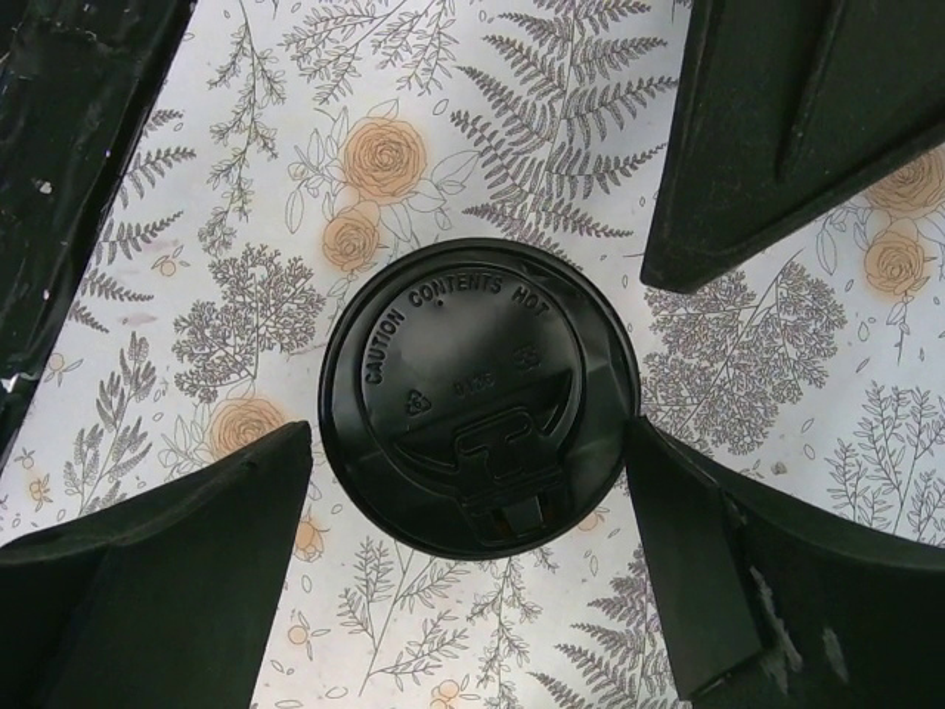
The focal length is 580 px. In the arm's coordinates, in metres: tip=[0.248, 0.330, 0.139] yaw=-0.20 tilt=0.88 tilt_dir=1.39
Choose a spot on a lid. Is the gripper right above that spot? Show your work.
Lid: at (480, 392)
Going straight down, the gripper lands at: (467, 435)
Error right in the image ≈ 0.003 m
Error up in the image ≈ 0.011 m
Image right, in the arm's axes = (cos(yaw), sin(yaw)) = (cos(-0.20), sin(-0.20)) = (0.980, -0.199)
Image up, in the arm's axes = (-sin(yaw), cos(yaw)) = (0.199, 0.980)
Move = error right × image right + error up × image up = 0.003 × (0.980, -0.199) + 0.011 × (0.199, 0.980) = (0.005, 0.010) m
Goal = tip + move = (0.248, 0.330) + (0.005, 0.010) = (0.253, 0.340) m
Length of the move = √(0.005² + 0.010²) = 0.011 m
Lined up (within 0.02 m)? 0.011 < 0.02, so yes
